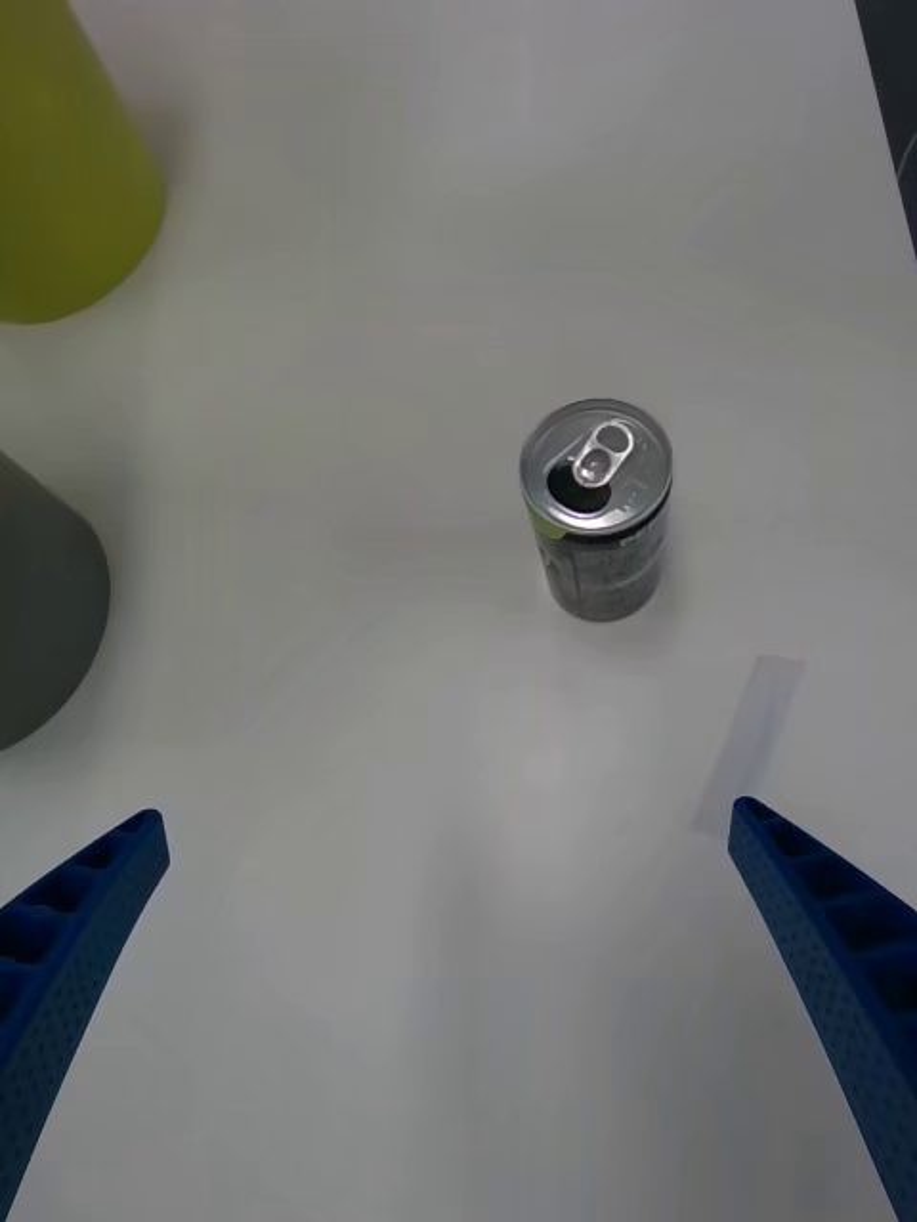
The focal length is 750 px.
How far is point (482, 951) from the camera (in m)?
0.312
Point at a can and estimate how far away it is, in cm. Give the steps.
Pixel: (597, 493)
Endpoints: (530, 509), (665, 509)
Size in the image = 665 − 530 = 135 px
Physical size ≈ 4.6 cm
Distance from the camera = focal length × physical size / size in the image = 750 × 4.6 / 135 = 25.6 cm
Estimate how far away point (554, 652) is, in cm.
34.5
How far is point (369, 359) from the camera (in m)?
0.417
